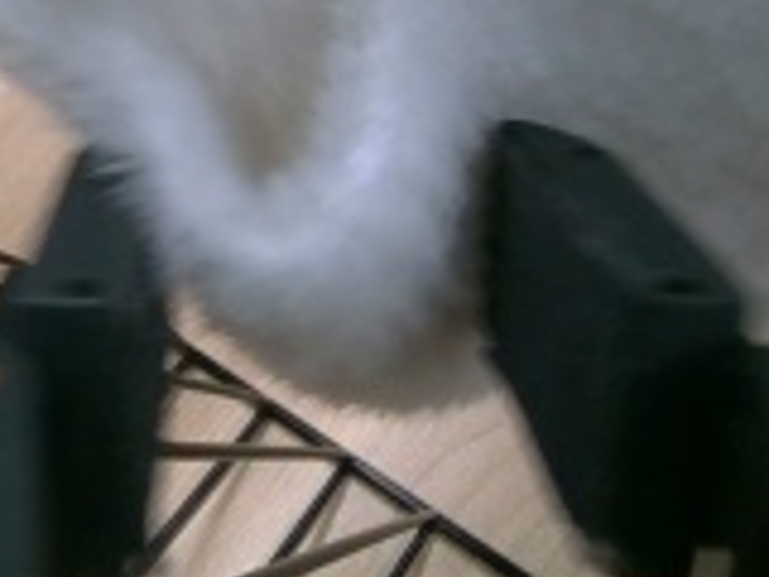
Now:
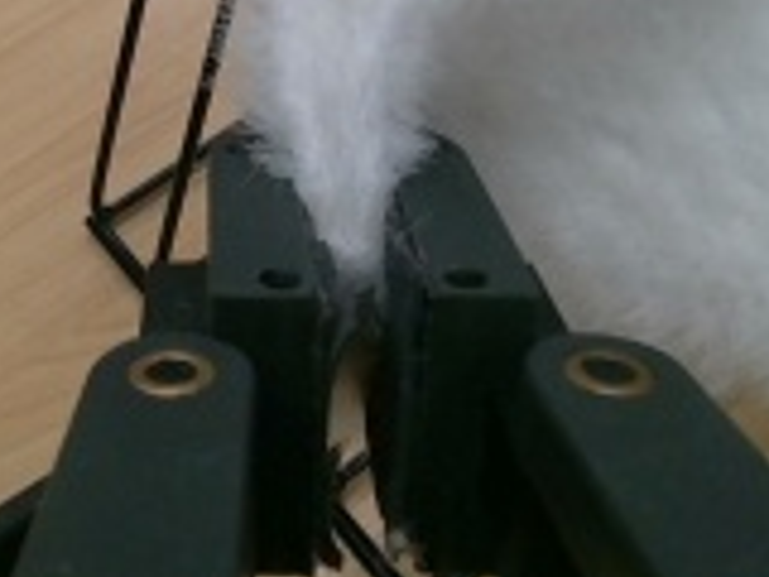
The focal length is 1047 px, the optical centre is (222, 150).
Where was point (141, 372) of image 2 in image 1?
on the gripper
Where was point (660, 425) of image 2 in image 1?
on the gripper
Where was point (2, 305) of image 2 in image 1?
out of view
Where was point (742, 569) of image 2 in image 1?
on the gripper
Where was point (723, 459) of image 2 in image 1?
on the gripper
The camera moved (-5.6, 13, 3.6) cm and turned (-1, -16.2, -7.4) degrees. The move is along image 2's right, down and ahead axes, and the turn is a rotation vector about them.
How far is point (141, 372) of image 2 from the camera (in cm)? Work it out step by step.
Match in image 1: it moves with the camera, so can't triangulate
Estimated depth: about 7.0 cm
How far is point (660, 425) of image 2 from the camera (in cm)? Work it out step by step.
Match in image 1: it moves with the camera, so can't triangulate
Estimated depth: about 6.1 cm
